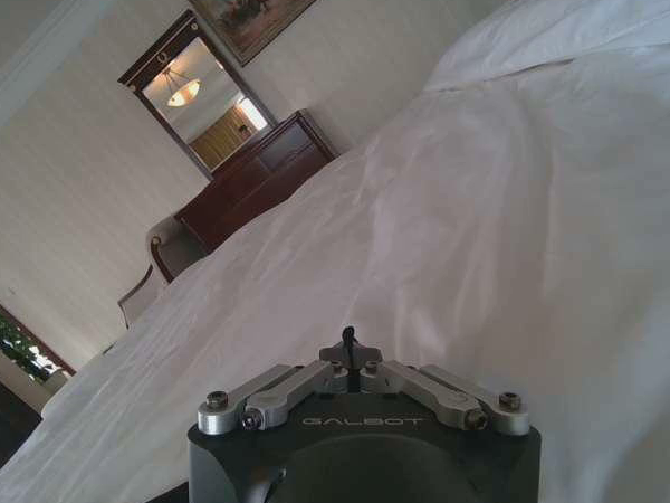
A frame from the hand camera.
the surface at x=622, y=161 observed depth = 25 centimeters.
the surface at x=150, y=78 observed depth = 321 centimeters.
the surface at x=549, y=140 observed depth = 37 centimeters.
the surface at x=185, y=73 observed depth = 321 centimeters.
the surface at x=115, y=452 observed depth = 45 centimeters.
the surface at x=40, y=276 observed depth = 383 centimeters.
